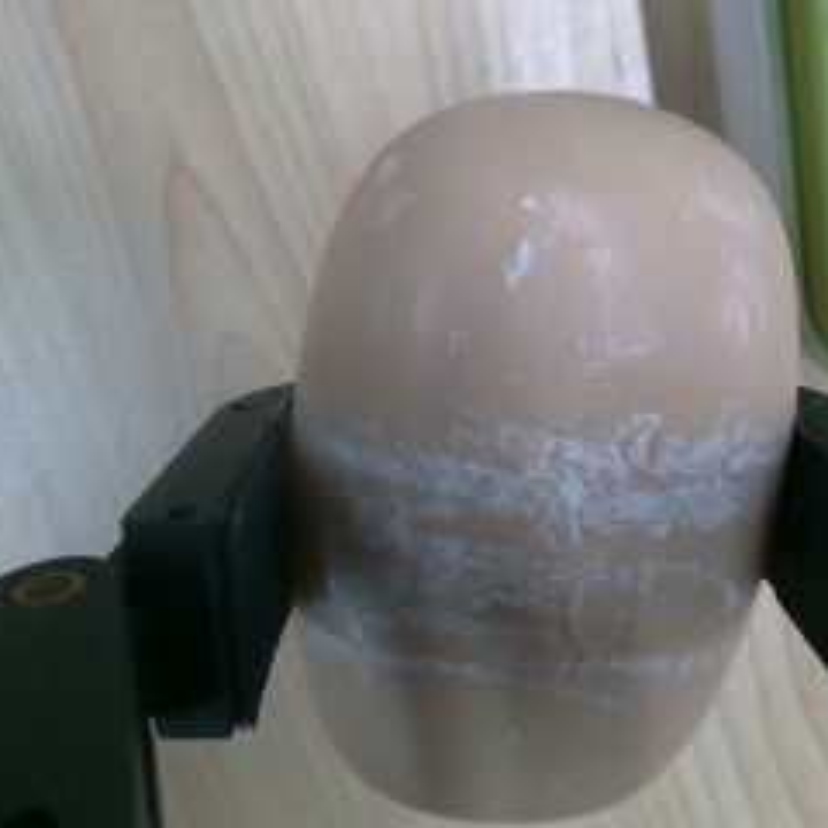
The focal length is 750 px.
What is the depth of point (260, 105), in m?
0.130
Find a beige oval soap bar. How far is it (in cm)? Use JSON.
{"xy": [543, 405], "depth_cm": 6.6}
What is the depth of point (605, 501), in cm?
6.9
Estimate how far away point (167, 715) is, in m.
0.065
